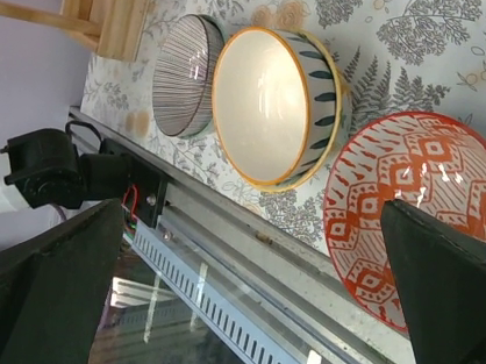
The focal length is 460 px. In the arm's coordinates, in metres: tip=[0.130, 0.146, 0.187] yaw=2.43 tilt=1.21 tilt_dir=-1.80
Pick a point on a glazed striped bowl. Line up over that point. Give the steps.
Glazed striped bowl: pixel (272, 81)
Spot straight below the gripper: (483, 180)
Error right in the image ≈ -0.146 m
Error up in the image ≈ 0.076 m
Image right, in the arm's axes = (cos(yaw), sin(yaw)) = (cos(2.43), sin(2.43)) = (-0.757, 0.653)
Image up, in the arm's axes = (-sin(yaw), cos(yaw)) = (-0.653, -0.757)
Move = error right · image right + error up · image up = -0.146 · (-0.757, 0.653) + 0.076 · (-0.653, -0.757) = (0.061, -0.153) m
Goal = tip + move = (0.130, 0.146) + (0.061, -0.153) = (0.191, -0.007) m
Length of the move = √(0.061² + (-0.153)²) = 0.165 m
Lined up already (within 0.02 m)? 0.165 ≥ 0.02, so no
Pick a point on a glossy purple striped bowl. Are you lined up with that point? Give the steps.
Glossy purple striped bowl: pixel (190, 51)
Spot straight below the gripper: (483, 180)
Error right in the image ≈ -0.274 m
Error up in the image ≈ 0.128 m
Image right, in the arm's axes = (cos(yaw), sin(yaw)) = (cos(2.43), sin(2.43)) = (-0.757, 0.653)
Image up, in the arm's axes = (-sin(yaw), cos(yaw)) = (-0.653, -0.757)
Move = error right · image right + error up · image up = -0.274 · (-0.757, 0.653) + 0.128 · (-0.653, -0.757) = (0.124, -0.276) m
Goal = tip + move = (0.130, 0.146) + (0.124, -0.276) = (0.254, -0.130) m
Length of the move = √(0.124² + (-0.276)²) = 0.303 m
Lined up (within 0.02 m)? 0.303 ≥ 0.02, so no
